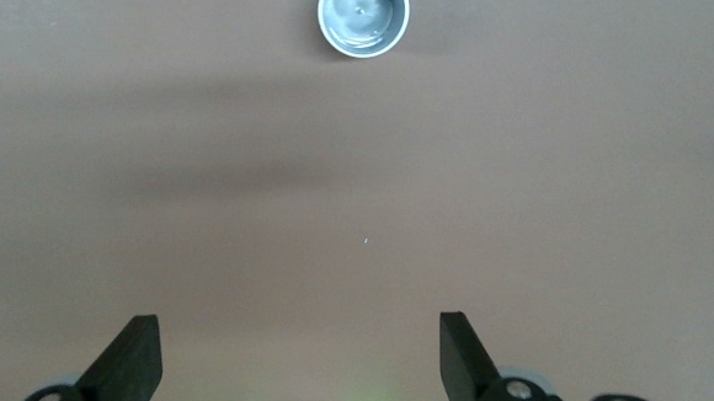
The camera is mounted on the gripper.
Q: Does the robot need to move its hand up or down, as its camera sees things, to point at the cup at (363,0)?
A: up
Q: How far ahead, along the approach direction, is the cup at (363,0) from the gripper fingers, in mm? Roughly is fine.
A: 363
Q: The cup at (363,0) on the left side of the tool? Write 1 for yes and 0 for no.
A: 0
